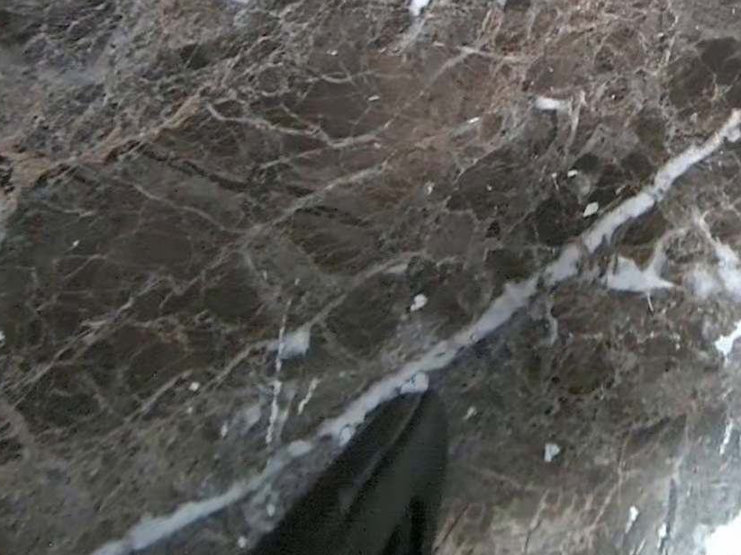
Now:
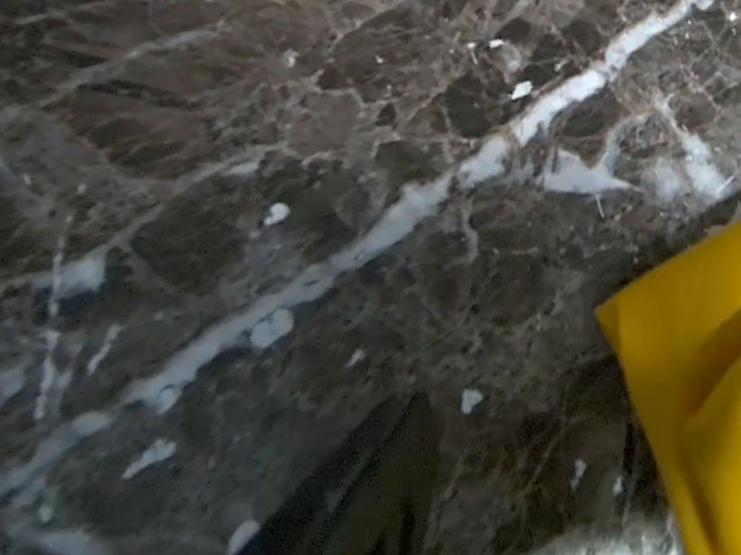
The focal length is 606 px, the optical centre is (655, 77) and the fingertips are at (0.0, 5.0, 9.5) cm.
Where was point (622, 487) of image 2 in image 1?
[666, 533]
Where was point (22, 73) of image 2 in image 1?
[264, 201]
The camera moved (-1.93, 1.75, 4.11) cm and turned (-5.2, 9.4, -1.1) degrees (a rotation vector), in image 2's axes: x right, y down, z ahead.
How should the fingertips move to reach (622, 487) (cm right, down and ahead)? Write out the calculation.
In image 1: (666, 533)
Lens distortion: small
Corrected for the turn = (666, 533) rotated by (5.2, -9.4, 1.1) degrees = (560, 456)
Disparity in x = 560 − 622 = -62 px
Pixels from centre = 560 − 655 = -95 px
Depth = (focal length × move right − pixels from centre × move ahead) ÷ disparity = (606 × (-1.93) − (-95) × 4.11) ÷ (-62) = (-1169.58 − (-390.45)) ÷ (-62) = -779.13 ÷ (-62) = 12.6 cm
Right of the camera ≈ -0.7 cm
Down from the camera ≈ 8.0 cm
Offset = (right, down, depth) − fingertips = (-0.7, 8.0, 12.6) − (0.0, 5.0, 9.5) = (-0.7, 3.0, 3.1) cm
If I closed now, would that point be between the fingertips? no
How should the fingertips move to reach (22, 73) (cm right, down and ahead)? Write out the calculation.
In image 1: (264, 201)
Lens distortion: small
Corrected for the turn = (264, 201) rotated by (5.2, -9.4, 1.1) degrees = (110, 148)
Disparity in x = 110 − 22 = 88 px
Pixels from centre = 110 − 655 = -545 px
Depth = (focal length × move right − pixels from centre × move ahead) ÷ disparity = (606 × (-1.93) − (-545) × 4.11) ÷ 88 = (-1169.58 − (-2239.95)) ÷ 88 = 1070.37 ÷ 88 = 12.2 cm
Right of the camera = (x − centre x) × depth ÷ focal length = (22 − 655) × 12.2 ÷ 606 = -12.7 cm
Down from the camera = (y − centre y) × depth ÷ focal length = (73 − 77) × 12.2 ÷ 606 = -0.1 cm
Offset = (right, down, depth) − fingertips = (-12.7, -0.1, 12.2) − (0.0, 5.0, 9.5) = (-12.7, -5.1, 2.7) cm
If I closed now, would that point be between the fingertips? no
